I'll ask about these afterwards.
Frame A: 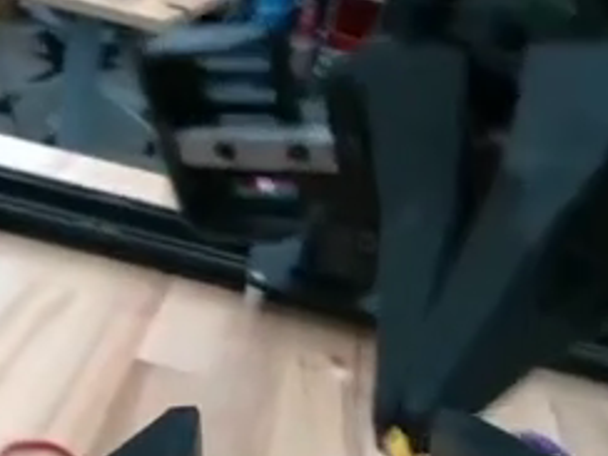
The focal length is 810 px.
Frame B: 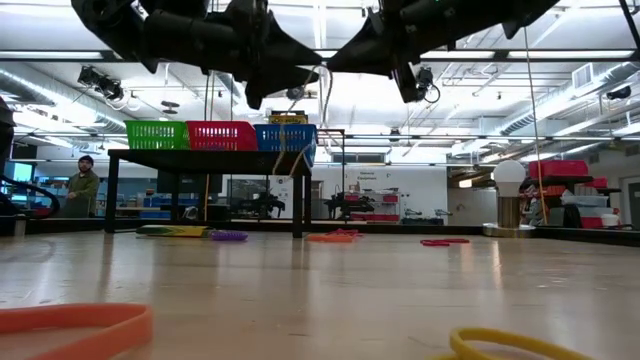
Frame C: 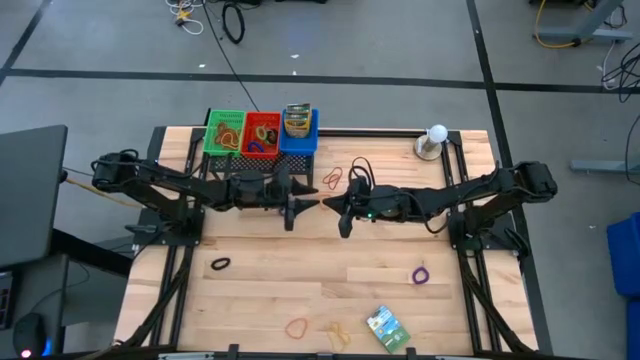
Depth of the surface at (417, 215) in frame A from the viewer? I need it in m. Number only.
0.145
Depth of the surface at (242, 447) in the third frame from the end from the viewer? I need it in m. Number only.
0.437
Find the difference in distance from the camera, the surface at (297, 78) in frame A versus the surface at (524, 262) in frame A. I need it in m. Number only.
0.071
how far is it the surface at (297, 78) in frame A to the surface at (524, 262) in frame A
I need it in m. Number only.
0.090
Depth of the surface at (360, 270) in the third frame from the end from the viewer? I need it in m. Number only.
0.590
